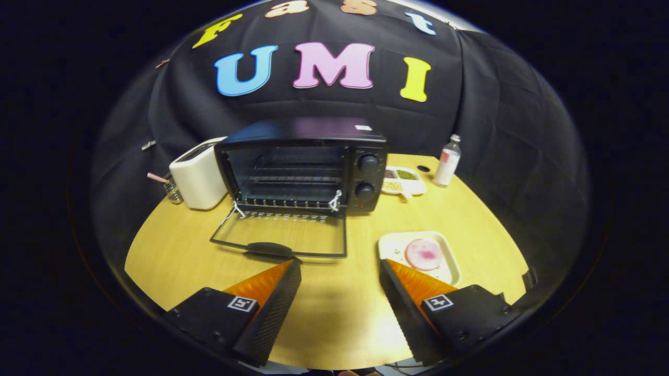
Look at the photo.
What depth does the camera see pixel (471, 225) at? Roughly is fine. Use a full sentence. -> From the viewpoint of this photo, pixel (471, 225) is 34 centimetres away.
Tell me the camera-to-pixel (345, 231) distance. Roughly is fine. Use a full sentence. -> The distance from the camera to pixel (345, 231) is 32 centimetres.
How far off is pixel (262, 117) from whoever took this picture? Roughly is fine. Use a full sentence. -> Pixel (262, 117) appears at a camera distance of 64 centimetres.
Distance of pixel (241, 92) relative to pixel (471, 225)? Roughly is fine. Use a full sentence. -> The distance of pixel (471, 225) from pixel (241, 92) is about 102 centimetres.
